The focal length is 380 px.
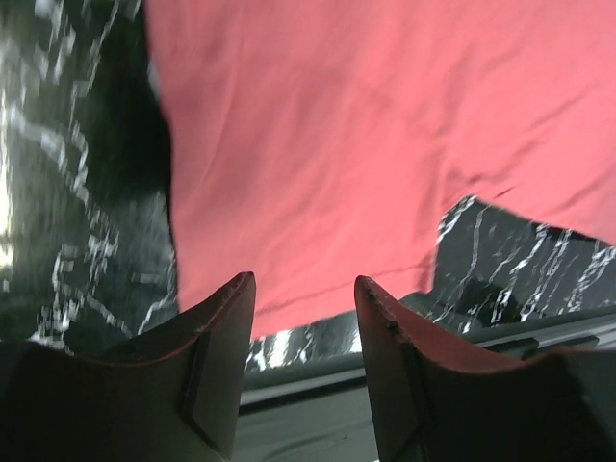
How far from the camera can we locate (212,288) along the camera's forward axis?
8.59 inches

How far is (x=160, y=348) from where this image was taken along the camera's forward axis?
0.240 feet

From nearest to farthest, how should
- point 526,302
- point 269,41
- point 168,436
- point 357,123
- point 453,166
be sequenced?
point 168,436, point 269,41, point 357,123, point 453,166, point 526,302

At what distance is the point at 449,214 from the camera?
0.291 meters

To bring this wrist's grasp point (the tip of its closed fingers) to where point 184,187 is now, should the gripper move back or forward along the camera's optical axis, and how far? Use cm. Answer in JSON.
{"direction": "forward", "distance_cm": 3.7}

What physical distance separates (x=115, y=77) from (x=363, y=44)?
12.2cm

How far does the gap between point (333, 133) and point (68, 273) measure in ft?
0.501

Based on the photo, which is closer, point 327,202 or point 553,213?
point 327,202

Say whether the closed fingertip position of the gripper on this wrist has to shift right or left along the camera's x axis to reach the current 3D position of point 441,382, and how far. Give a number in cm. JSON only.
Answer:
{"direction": "right", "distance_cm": 2.2}

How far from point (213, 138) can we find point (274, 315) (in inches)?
4.86

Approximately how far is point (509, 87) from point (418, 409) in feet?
0.864

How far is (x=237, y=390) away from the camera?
0.117m

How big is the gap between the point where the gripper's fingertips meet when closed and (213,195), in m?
0.078

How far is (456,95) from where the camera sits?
0.788ft

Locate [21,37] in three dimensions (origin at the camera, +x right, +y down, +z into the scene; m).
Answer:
(-0.105, -0.072, 0.136)

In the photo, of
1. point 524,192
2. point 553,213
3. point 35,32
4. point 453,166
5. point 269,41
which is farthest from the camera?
point 553,213

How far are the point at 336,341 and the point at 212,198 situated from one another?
0.520 ft

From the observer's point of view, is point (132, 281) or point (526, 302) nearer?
point (132, 281)

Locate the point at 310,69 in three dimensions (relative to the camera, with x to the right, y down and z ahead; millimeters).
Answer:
(0, -84, 190)

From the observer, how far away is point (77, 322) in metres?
0.191

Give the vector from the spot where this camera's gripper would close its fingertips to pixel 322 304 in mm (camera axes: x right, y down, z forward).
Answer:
(11, 30, 117)

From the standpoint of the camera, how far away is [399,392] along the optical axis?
0.265 feet

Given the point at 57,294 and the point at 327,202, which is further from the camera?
the point at 327,202

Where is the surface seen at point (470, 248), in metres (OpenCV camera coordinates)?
(0.139, 0.012, 0.323)

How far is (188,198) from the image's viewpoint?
0.190m

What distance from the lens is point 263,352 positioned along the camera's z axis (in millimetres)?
262
